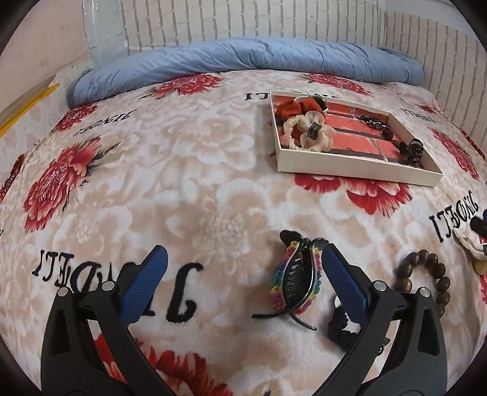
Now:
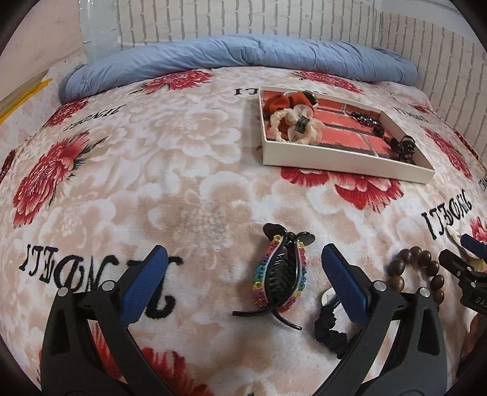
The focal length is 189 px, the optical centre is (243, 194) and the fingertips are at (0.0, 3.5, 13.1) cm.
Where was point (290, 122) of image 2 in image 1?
[302, 128]
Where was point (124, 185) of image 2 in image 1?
[139, 192]
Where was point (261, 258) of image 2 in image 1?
[279, 264]
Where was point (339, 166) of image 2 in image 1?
[350, 171]
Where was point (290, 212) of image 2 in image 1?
[304, 218]
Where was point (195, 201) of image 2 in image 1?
[213, 208]
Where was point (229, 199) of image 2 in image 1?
[246, 206]
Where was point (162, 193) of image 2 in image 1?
[179, 201]
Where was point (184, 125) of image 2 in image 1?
[197, 132]
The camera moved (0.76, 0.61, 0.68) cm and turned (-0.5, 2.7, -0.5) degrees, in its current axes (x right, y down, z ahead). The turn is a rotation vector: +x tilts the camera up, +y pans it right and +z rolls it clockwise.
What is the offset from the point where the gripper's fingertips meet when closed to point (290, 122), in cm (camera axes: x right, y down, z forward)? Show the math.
In image 1: (302, 128)
Lens distortion: small
Without the rotation = (302, 128) rotated by (0.5, -2.7, 0.5) degrees = (293, 128)
Parallax in y = 128 − 122 = 6 px, too small to triangulate
Depth ≈ 25.5 cm
Right of the camera ≈ 6.9 cm
Down from the camera ≈ -10.4 cm
From the fingertips = (right, down, depth) − fingertips = (6.9, -10.4, 25.5) − (0.0, 3.5, 13.1) = (6.9, -13.9, 12.4) cm
If I closed now, would that point be between the fingertips? no
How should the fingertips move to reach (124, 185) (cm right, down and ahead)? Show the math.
In image 1: (139, 192)
Lens distortion: too large to triangulate
Depth ≈ 20.4 cm
Right of the camera ≈ -15.1 cm
Down from the camera ≈ -1.1 cm
From the fingertips = (right, down, depth) − fingertips = (-15.1, -1.1, 20.4) − (0.0, 3.5, 13.1) = (-15.1, -4.6, 7.3) cm
If I closed now, would that point be between the fingertips? no
